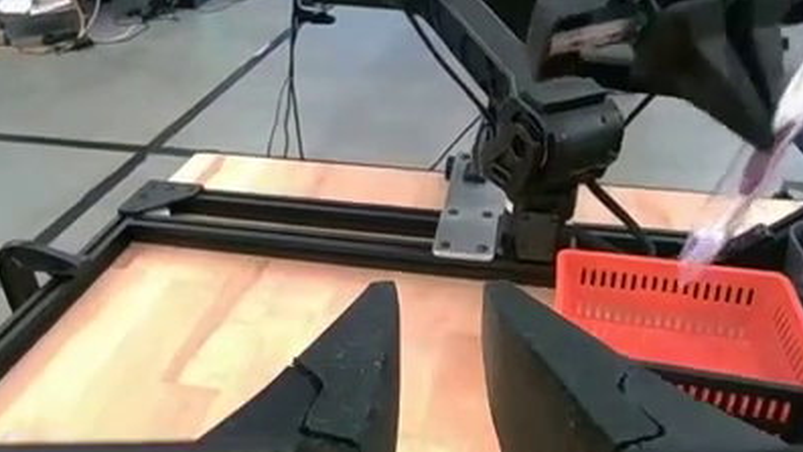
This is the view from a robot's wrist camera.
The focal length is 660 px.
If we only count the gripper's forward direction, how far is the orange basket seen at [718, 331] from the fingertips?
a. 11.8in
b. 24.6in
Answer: a
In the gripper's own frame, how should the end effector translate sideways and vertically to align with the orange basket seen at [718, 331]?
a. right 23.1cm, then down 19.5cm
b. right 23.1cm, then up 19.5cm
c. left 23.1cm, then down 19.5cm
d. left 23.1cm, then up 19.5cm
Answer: a
